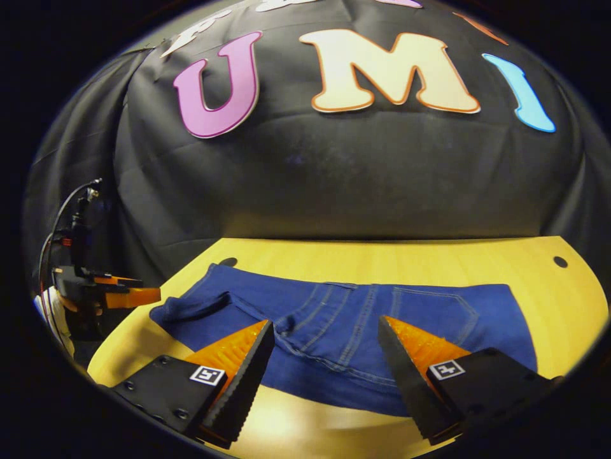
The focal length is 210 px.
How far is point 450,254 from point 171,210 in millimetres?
902

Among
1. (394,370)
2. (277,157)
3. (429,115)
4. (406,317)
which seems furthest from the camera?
(277,157)

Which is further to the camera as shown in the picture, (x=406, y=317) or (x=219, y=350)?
(x=406, y=317)

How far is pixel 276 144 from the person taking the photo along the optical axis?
422 mm

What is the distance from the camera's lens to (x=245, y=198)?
1.767ft

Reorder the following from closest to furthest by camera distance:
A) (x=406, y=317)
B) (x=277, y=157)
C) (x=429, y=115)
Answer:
(x=406, y=317) → (x=429, y=115) → (x=277, y=157)

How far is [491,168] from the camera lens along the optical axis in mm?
292

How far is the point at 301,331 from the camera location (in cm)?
23.1

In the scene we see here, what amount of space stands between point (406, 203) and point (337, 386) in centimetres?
41.7

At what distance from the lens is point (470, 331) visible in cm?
15.9

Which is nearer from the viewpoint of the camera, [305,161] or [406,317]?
[406,317]

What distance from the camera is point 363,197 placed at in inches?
17.37

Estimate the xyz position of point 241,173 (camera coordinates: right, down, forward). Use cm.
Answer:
(-16.8, -16.2, 49.1)

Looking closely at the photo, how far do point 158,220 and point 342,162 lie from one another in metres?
0.77

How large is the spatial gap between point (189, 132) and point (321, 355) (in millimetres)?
651

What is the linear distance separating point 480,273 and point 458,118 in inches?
14.78

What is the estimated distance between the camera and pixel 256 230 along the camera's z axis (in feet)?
1.97

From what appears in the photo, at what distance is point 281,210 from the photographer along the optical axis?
0.53 meters

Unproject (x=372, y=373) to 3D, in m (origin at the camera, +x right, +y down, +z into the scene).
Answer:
(0.067, 0.175, 0.157)

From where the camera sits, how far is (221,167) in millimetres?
497

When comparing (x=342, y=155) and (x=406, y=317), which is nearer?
(x=406, y=317)

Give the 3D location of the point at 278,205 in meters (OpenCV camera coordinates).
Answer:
(-0.071, -0.070, 0.523)

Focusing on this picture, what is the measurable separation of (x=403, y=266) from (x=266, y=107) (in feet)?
1.64
